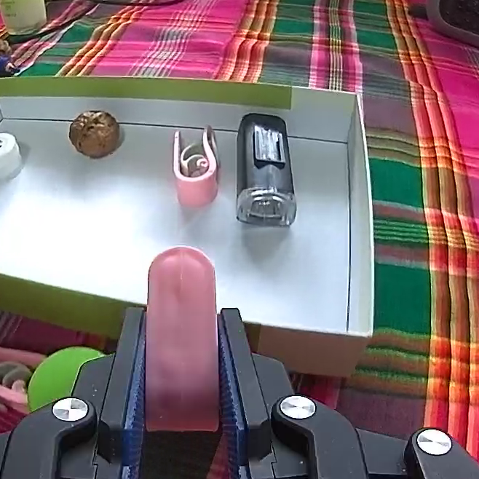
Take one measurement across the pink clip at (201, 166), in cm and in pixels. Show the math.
Physical size ≈ 2.4 cm
Opposite edges: (173, 170), (219, 165)
Apparent size = √((219 − 173)² + (170 − 165)²) = 46 px
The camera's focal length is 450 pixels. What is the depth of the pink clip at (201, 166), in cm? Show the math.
Distance = focal length × physical size / apparent size = 450 × 2.4 / 46 = 23.5 cm
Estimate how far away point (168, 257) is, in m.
0.116
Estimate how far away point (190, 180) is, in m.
0.215
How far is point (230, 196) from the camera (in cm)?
22.8
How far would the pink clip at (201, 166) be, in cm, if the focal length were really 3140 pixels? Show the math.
Distance = focal length × physical size / apparent size = 3140 × 2.4 / 46 = 163.8 cm
